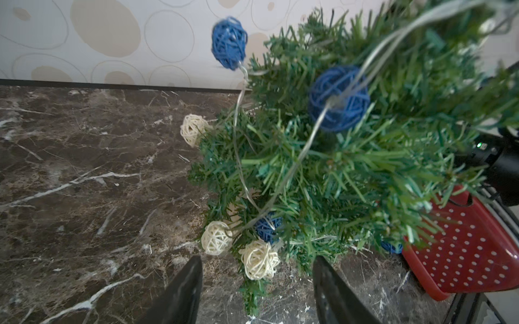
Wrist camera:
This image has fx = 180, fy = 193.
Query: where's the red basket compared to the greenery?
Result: the red basket is next to the greenery, on its right side.
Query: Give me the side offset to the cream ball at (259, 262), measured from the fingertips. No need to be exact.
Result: That's 2 millimeters to the right.
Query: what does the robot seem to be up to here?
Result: handling a decorated artificial garland
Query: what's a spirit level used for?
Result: it's used to check whether a surface is perfectly horizontal or vertical.
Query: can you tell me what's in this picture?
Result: a bushy green artificial garland with blue and cream woven balls on a wire hangs over a dark marbled surface, with a red basket off to the right and dark gripper fingers at the bottom.
